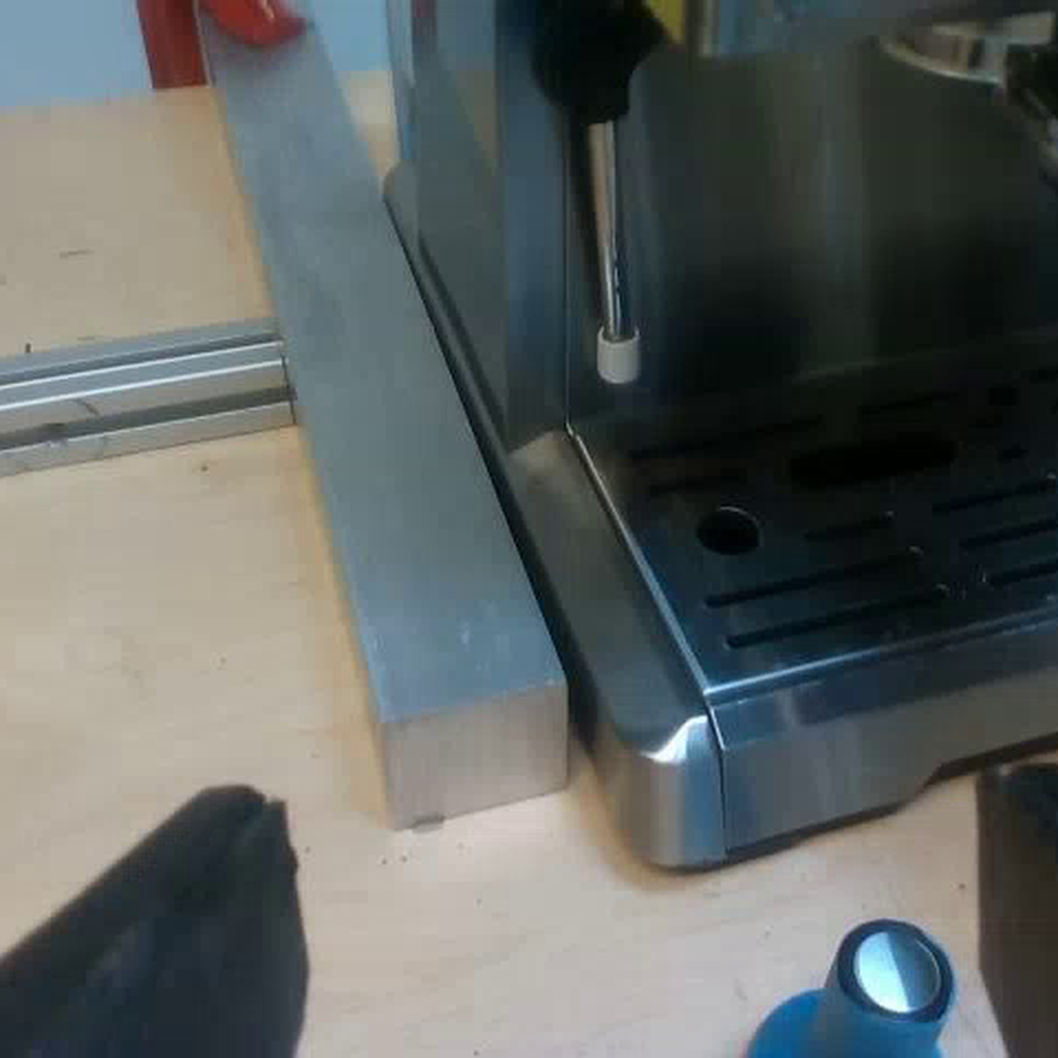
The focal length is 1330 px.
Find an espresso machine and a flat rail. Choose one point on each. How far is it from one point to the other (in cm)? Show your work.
Espresso machine: pixel (847, 287), depth ≈ 41.8 cm
Flat rail: pixel (76, 397), depth ≈ 47.0 cm
Gap in the image plane ≈ 26.2 cm
Depth gap = 47.0 - 41.8 = 5.2 cm
Total distance = sqrt(gap in the image plane^2 + depth gap^2) = sqrt(26.2^2 + 5.2^2) = 26.7 cm
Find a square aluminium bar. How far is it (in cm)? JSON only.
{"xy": [391, 486], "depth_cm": 40.6}
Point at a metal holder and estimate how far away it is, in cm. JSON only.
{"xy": [977, 45], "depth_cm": 28.2}
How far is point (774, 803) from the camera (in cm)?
35.7
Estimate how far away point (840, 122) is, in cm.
37.7
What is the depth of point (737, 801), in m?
0.351
